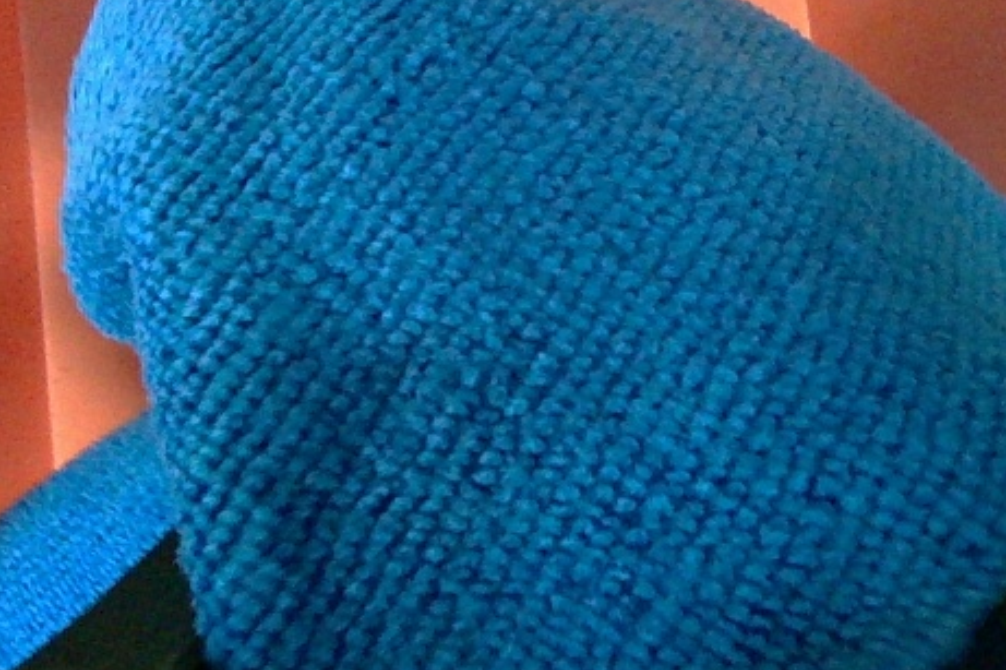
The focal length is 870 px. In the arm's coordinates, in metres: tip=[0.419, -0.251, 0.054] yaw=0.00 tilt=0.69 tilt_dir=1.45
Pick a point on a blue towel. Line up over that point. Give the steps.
Blue towel: at (575, 326)
Going straight down, the gripper lands at: (555, 421)
Gap right in the image ≈ -0.005 m (as if seen from straight overhead; perspective puts the point's pixel right of the landing spot)
Gap up in the image ≈ 0.009 m
Image right, in the arm's axes = (cos(yaw), sin(yaw)) = (cos(0.00), sin(0.00)) = (1.000, 0.000)
Image up, in the arm's axes = (-sin(yaw), cos(yaw)) = (0.000, 1.000)
Move = gap right × image right + gap up × image up = -0.005 × (1.000, 0.000) + 0.009 × (0.000, 1.000) = (-0.005, 0.009) m
New position = tip + move = (0.419, -0.251) + (-0.005, 0.009) = (0.414, -0.242) m
Distance to move = √((-0.005)² + 0.009²) = 0.010 m
Lined up to begin with (within 0.02 m)? 0.010 < 0.02, so yes
